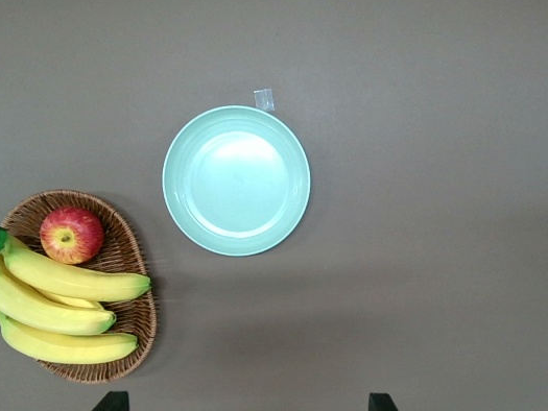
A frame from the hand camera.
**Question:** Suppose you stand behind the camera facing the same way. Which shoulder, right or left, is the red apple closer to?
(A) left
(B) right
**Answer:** A

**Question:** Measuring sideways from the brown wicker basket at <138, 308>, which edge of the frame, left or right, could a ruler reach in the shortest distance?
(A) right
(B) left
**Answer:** B

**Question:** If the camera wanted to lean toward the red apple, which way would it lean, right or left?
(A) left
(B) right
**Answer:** A

